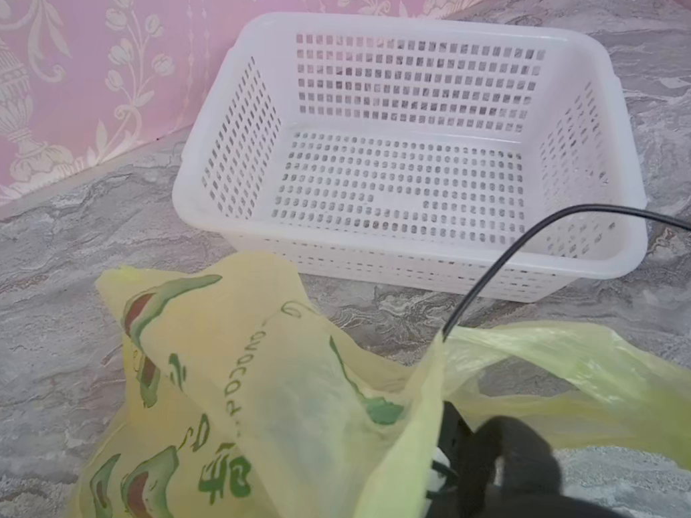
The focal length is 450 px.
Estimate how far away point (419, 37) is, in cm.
44.5
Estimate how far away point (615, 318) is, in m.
0.401
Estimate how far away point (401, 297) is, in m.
0.418
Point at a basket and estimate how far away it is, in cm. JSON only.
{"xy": [387, 142], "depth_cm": 50.6}
